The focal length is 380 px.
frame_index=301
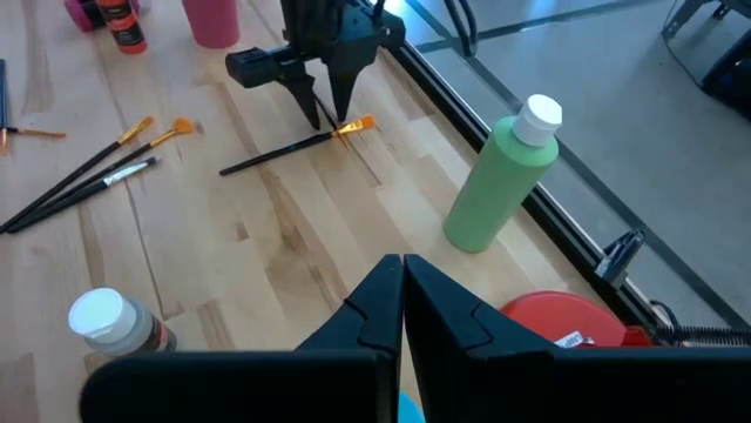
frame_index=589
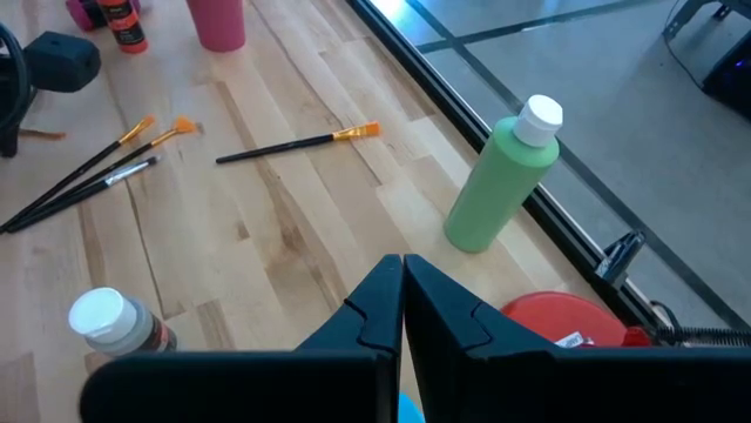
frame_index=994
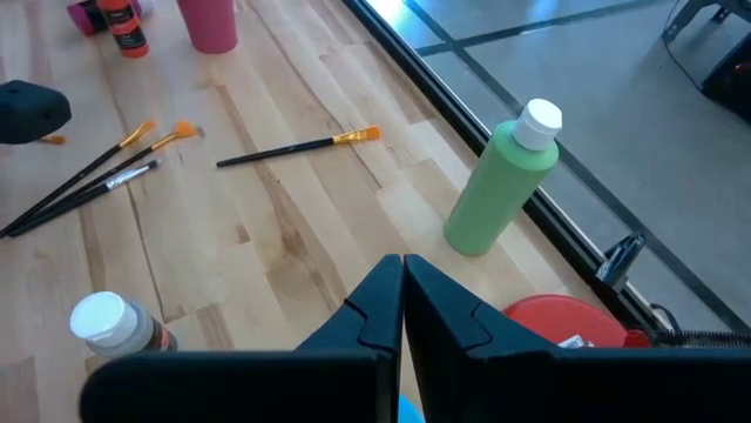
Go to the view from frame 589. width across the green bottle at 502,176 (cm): 4.9
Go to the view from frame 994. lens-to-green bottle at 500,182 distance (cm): 28.7
